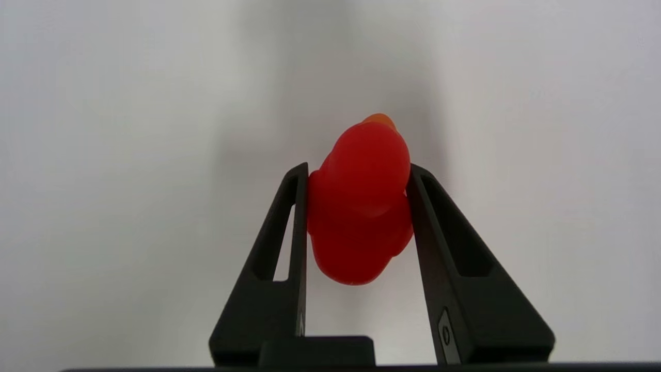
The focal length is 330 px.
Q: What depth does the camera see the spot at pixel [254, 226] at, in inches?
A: Looks like 6.4 inches.
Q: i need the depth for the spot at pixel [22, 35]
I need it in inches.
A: It's roughly 7.1 inches from the lens.
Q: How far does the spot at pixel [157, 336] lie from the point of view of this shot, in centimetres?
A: Approximately 15.4 centimetres.
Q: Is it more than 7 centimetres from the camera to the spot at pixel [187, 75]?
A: yep
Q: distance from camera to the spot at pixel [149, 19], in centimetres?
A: Approximately 18.2 centimetres.
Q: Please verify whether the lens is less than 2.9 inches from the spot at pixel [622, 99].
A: nope
